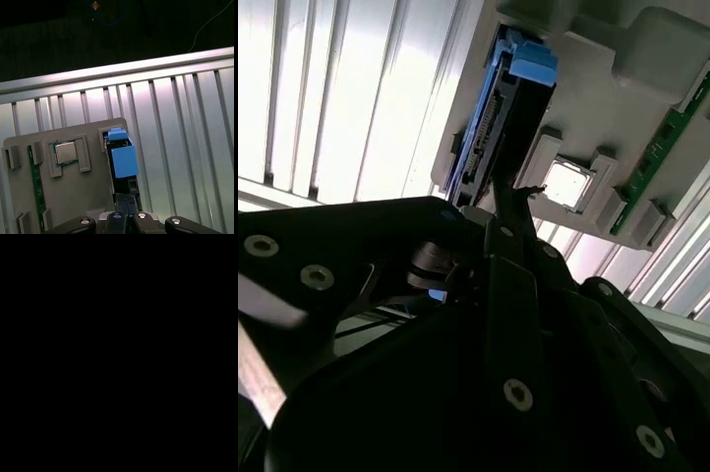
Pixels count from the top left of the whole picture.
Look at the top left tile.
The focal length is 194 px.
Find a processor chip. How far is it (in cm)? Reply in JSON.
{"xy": [65, 152], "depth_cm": 30.4}
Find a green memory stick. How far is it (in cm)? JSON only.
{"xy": [37, 182], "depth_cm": 29.4}
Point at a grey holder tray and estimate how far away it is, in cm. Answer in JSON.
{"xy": [79, 195], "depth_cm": 31.1}
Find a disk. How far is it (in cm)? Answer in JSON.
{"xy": [123, 161], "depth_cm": 16.8}
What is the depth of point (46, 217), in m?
0.29
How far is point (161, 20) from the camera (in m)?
1.16
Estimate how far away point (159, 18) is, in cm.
116.4
